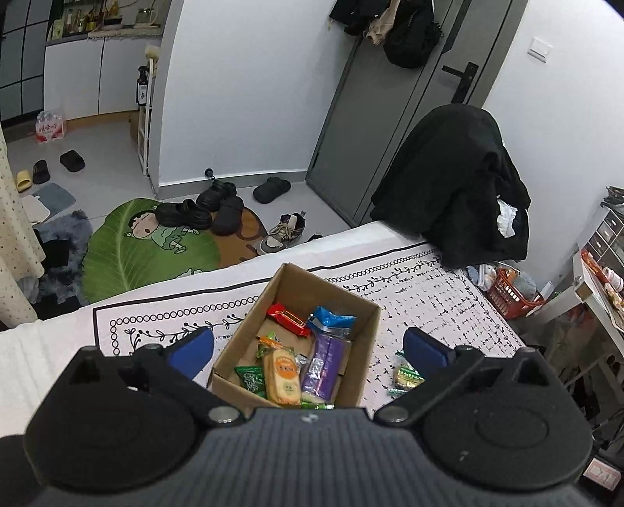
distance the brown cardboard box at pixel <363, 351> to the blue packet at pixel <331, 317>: 73 mm
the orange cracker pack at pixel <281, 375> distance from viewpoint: 321 mm
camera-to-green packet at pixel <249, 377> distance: 329 mm
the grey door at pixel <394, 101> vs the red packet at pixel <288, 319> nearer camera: the red packet
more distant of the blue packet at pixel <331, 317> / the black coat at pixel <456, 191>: the black coat
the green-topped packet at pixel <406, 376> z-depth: 403 mm
